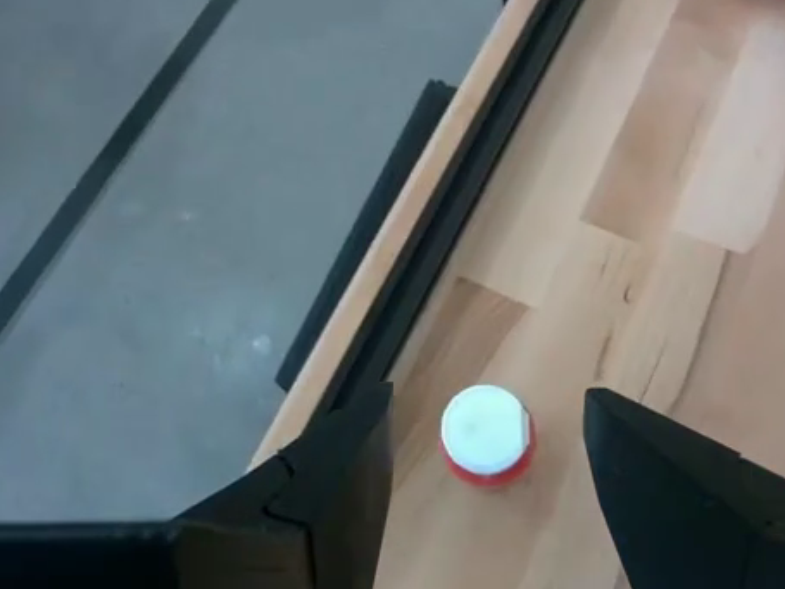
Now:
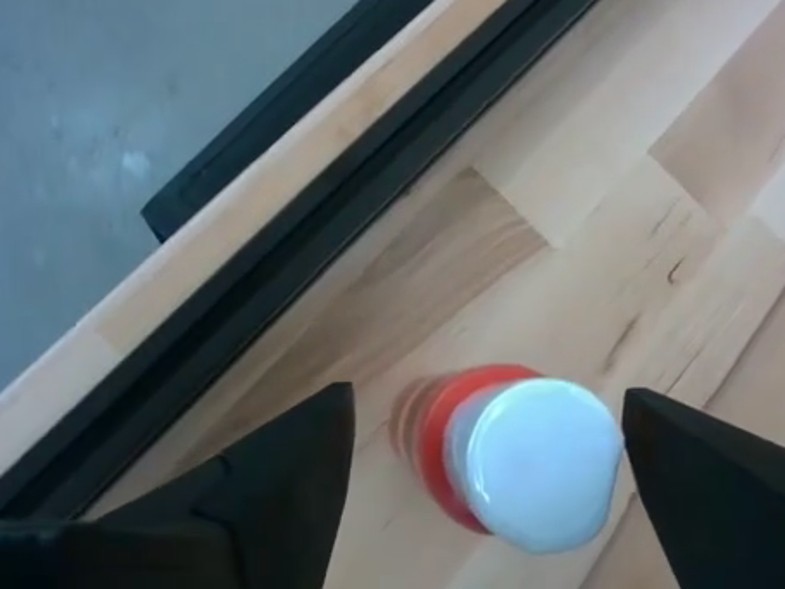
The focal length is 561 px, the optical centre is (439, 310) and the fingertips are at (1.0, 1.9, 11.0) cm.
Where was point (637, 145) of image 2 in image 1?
[571, 217]
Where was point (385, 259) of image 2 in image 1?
[423, 356]
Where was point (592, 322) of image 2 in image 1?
[577, 348]
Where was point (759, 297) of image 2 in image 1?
[702, 287]
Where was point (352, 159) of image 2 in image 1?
[384, 296]
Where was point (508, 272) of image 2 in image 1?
[507, 335]
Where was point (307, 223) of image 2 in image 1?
[366, 349]
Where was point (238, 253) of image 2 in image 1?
[330, 382]
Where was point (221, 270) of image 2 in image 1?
[324, 395]
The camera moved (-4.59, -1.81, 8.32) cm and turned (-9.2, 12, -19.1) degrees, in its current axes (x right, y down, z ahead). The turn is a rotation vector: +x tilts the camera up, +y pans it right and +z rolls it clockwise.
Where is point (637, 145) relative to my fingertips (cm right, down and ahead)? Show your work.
Same point in image 1: (571, 217)
Lens distortion: small
With the camera's turn undone = (571, 217) rotated by (9.2, -12, 19.1) degrees = (493, 157)
Disparity in x = 493 - 637 = -144 px
Pixels from centre = 493 - 439 = 54 px
Depth = (focal length * move right - pixels from centre * move ahead) / disparity = (561 * (-4.59) - 54 * 8.32) / (-144) = (-2574.99 - 449.28) / (-144) = -3024.27 / (-144) = 21.0 cm
Right of the camera = (x - centre x) * depth / focal length = (637 - 439) * 21.0 / 561 = 7.4 cm
Down from the camera = (y - centre y) * depth / focal length = (145 - 310) * 21.0 / 561 = -6.2 cm
From the fingertips = (right, down, depth) - fingertips = (7.4, -6.2, 21.0) - (1.0, 1.9, 11.0) = (6.4, -8.1, 10.0) cm
Between the fingers? no
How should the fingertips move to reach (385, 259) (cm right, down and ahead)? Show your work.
Same point in image 1: (423, 356)
Lens distortion: small
With the camera's turn undone = (423, 356) rotated by (9.2, -12, 19.1) degrees = (305, 239)
Disparity in x = 305 - 385 = -80 px
Pixels from centre = 305 - 439 = -134 px
Depth = (focal length * move right - pixels from centre * move ahead) / disparity = (561 * (-4.59) - (-134) * 8.32) / (-80) = (-2574.99 - (-1114.88)) / (-80) = -1460.11 / (-80) = 18.3 cm
Right of the camera = (x - centre x) * depth / focal length = (385 - 439) * 18.3 / 561 = -1.8 cm
Down from the camera = (y - centre y) * depth / focal length = (259 - 310) * 18.3 / 561 = -1.7 cm
From the fingertips = (right, down, depth) - fingertips = (-1.8, -1.7, 18.3) - (1.0, 1.9, 11.0) = (-2.8, -3.6, 7.3) cm
Between the fingers? no
